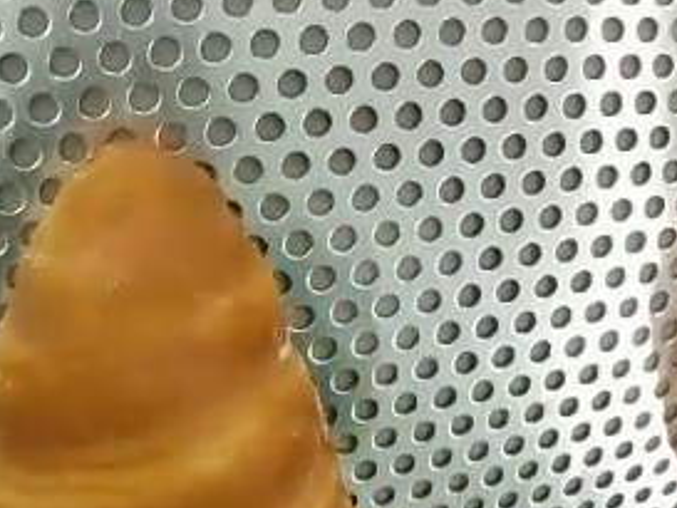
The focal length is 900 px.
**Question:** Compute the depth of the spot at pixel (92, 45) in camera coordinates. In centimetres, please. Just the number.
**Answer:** 13.6

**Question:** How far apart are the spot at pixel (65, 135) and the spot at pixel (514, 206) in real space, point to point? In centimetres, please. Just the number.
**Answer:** 8.2

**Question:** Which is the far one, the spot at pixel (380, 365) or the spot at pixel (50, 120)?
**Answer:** spot at pixel (380, 365)

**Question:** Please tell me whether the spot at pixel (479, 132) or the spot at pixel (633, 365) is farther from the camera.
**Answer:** spot at pixel (633, 365)

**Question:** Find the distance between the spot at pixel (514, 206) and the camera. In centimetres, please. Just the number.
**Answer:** 16.7

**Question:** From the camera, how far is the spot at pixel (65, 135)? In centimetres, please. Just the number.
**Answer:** 13.9

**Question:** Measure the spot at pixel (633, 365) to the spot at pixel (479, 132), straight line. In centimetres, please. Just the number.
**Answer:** 6.6

